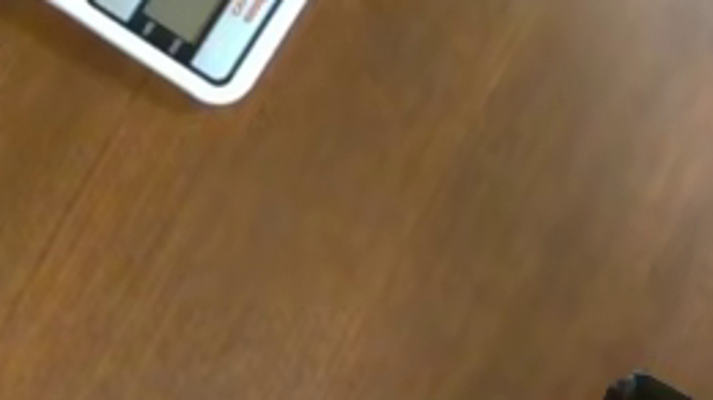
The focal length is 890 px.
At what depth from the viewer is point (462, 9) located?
0.31 m

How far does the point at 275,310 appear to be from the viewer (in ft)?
1.02

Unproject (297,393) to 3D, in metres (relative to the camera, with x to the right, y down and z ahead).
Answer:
(-0.022, 0.065, 0.313)

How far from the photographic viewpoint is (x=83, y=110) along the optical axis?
11.64 inches

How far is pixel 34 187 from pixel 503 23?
0.17 m

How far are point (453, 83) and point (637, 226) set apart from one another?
0.08 m

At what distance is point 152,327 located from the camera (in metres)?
0.30

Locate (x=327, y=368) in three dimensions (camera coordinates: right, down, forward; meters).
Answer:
(-0.012, 0.057, 0.314)

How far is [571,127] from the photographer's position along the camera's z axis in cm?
32.2

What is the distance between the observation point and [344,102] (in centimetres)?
31.0

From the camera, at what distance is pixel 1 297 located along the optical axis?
295 mm

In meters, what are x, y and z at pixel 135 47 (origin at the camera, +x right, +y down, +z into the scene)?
(-0.072, -0.049, 0.279)

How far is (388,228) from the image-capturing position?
1.031 ft

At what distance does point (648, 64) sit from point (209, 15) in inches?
6.00

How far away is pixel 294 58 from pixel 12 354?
0.462ft

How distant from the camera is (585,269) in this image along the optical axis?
32.6 centimetres

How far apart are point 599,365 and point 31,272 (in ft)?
0.64

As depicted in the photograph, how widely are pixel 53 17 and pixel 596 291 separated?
208 millimetres
